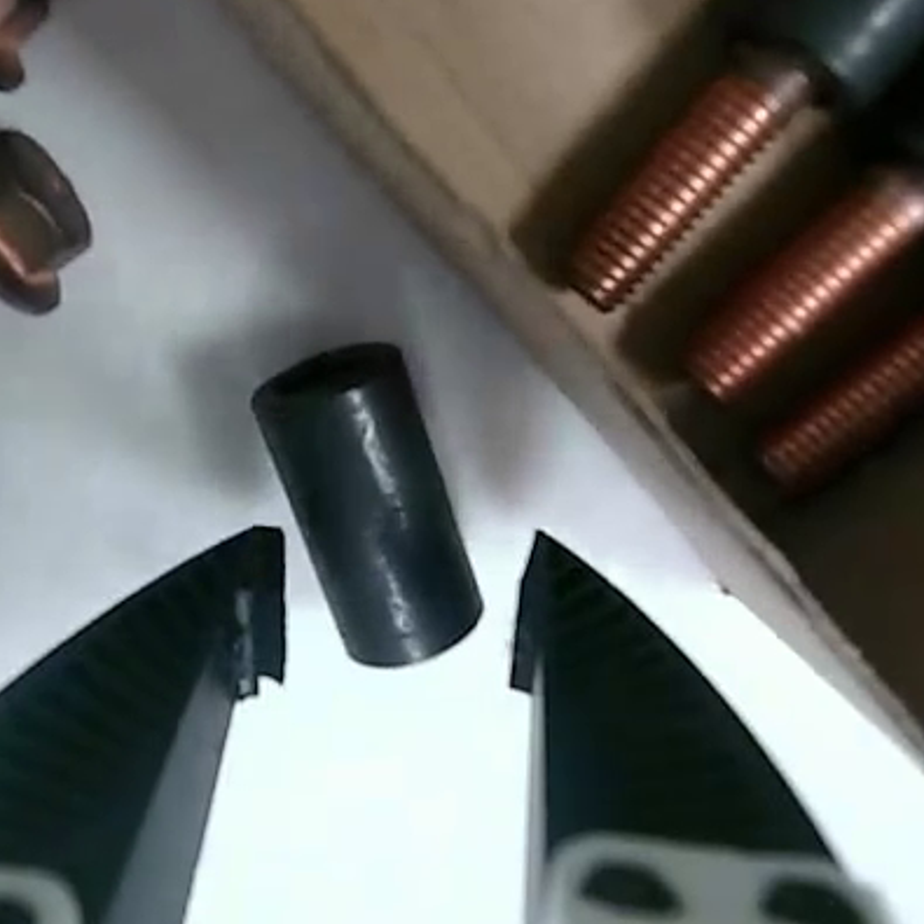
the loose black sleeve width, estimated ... 18mm
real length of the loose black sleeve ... 38mm
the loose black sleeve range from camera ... 119mm
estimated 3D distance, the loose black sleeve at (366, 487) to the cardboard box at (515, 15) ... 55mm
